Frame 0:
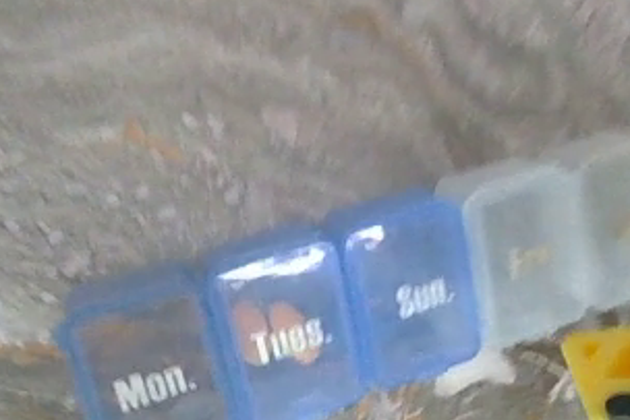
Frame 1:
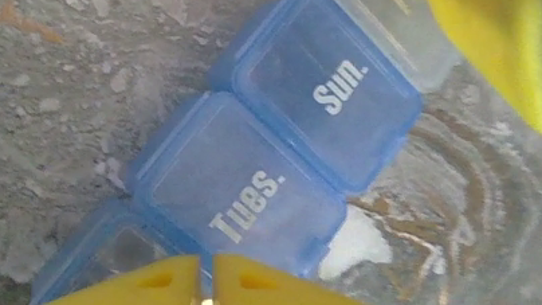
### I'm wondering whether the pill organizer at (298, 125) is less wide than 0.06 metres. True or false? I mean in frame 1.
True.

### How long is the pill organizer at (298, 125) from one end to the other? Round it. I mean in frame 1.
around 0.04 metres

